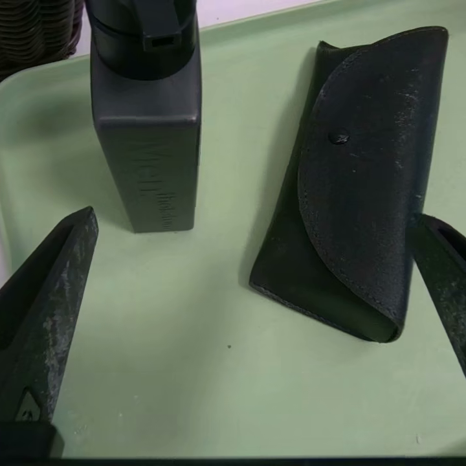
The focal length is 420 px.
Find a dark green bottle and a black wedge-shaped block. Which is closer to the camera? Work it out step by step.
Dark green bottle: pixel (146, 129), depth ≈ 12.8 cm
Black wedge-shaped block: pixel (355, 193), depth ≈ 19.4 cm
Compare the depths: 12.8 < 19.4
Answer: dark green bottle
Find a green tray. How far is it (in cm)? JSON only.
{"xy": [205, 389], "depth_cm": 19.7}
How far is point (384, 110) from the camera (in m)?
0.21
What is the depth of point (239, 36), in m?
0.27
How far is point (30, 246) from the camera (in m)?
0.21
